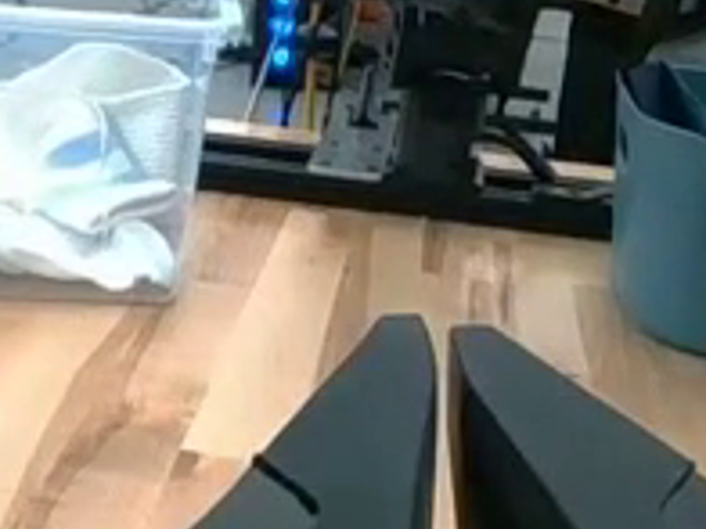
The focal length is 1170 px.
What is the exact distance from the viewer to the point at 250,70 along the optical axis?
30.68 inches

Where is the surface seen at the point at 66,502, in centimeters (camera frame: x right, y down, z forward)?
(-9.2, 7.6, 38.2)

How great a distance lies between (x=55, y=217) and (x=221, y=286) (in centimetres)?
9.5

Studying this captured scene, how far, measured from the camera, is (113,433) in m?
0.41

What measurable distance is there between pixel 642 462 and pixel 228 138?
0.63 metres

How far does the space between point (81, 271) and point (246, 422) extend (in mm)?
128

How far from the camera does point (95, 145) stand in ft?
1.92

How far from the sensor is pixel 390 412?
0.09 meters

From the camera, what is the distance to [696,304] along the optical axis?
0.56m

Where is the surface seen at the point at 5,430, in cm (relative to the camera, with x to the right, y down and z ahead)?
(-12.2, 5.7, 41.2)

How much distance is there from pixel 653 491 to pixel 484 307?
0.47 metres

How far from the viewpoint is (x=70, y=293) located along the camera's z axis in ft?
1.65

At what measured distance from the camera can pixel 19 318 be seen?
480 mm

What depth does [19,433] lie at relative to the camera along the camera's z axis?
41.0 cm

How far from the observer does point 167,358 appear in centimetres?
46.5

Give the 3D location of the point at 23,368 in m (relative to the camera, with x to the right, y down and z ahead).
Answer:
(-0.126, 0.039, 0.447)
